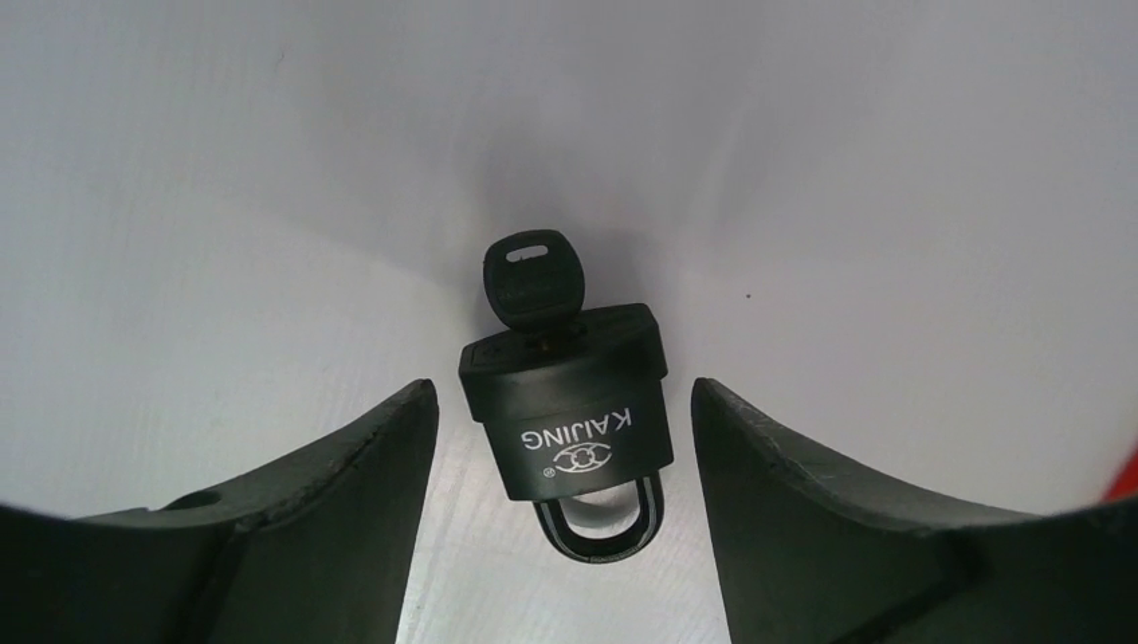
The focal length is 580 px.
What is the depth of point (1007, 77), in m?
0.165
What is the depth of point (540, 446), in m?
0.163
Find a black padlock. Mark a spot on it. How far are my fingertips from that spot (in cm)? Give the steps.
Where the fingertips would meet: at (563, 392), depth ≈ 14.9 cm
Black padlock: at (562, 376), depth ≈ 15.3 cm
Ahead = object depth - fingertip depth = 15.3 - 14.9 = 0.4 cm
Right of the fingertips ≈ 0.0 cm
Down from the fingertips ≈ -0.4 cm
Distance = sqrt(ahead^2 + right^2 + down^2) = sqrt(0.4^2 + 0.0^2 + (-0.4)^2) = 0.6 cm
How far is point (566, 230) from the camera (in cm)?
17.1
